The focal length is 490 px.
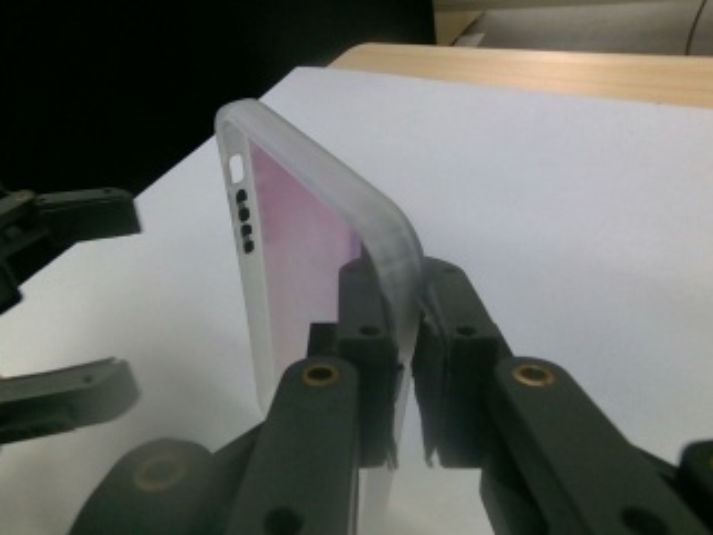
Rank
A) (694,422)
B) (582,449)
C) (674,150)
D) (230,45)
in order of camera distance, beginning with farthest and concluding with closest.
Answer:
(230,45), (674,150), (694,422), (582,449)

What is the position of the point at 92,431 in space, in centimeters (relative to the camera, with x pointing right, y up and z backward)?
(-16.8, -10.4, -30.5)

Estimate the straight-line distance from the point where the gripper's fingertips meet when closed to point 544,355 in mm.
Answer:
161

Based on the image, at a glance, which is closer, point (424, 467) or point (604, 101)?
point (424, 467)

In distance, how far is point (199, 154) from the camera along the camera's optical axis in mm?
510

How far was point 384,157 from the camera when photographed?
401 millimetres

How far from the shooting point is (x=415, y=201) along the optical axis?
0.353m

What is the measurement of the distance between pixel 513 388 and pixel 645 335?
209mm

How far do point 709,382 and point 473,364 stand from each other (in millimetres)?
201

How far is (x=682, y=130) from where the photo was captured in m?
0.314

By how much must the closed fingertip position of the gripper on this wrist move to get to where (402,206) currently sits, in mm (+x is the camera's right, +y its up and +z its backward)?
(25, 51, -241)

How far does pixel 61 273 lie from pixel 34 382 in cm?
33.9

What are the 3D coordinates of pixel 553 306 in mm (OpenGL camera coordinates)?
(106, -21, -260)

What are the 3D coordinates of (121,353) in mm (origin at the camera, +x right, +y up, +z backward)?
(-168, -61, -343)

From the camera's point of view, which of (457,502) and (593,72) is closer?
(457,502)

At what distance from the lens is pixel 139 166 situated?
80.3cm

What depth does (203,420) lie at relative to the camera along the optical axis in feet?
0.925

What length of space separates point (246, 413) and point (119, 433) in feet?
0.288

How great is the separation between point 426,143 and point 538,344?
0.675 feet

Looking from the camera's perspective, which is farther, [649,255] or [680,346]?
[649,255]

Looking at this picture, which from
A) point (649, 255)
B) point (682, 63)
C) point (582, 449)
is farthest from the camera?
point (682, 63)

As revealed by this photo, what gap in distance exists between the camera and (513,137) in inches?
14.36

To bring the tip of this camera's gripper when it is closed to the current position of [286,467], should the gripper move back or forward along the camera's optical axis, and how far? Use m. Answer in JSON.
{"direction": "back", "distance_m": 0.062}

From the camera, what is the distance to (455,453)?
75mm

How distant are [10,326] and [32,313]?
0.022 metres

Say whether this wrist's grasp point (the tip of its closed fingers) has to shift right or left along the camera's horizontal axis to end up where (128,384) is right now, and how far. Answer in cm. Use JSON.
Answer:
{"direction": "left", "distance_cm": 8.3}

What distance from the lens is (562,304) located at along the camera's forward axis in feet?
0.851
